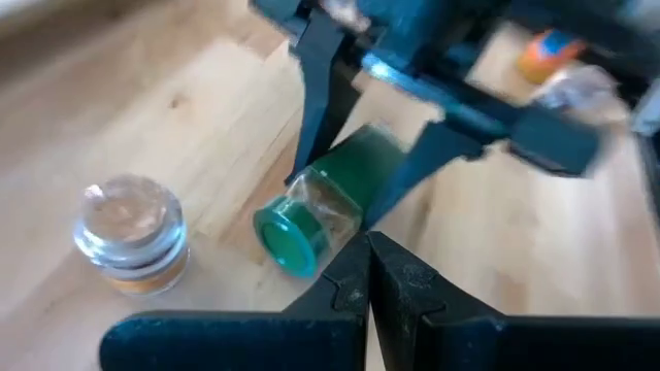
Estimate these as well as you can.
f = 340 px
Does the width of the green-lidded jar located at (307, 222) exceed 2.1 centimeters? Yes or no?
Yes.

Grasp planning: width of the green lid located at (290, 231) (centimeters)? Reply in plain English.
Width-wise, the green lid located at (290, 231) comes in at 3.9 centimeters.

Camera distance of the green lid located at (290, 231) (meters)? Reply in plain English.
Measured from the camera, the green lid located at (290, 231) is 0.161 meters away.

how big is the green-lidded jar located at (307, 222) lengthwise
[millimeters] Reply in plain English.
The estimated length of the green-lidded jar located at (307, 222) is 101 millimeters.

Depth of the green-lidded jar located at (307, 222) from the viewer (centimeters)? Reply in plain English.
In this image, the depth of the green-lidded jar located at (307, 222) is roughly 16.2 centimeters.

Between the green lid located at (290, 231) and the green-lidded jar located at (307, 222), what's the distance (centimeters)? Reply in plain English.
The segment joining the green lid located at (290, 231) and the green-lidded jar located at (307, 222) has a length of 1.0 centimeters.

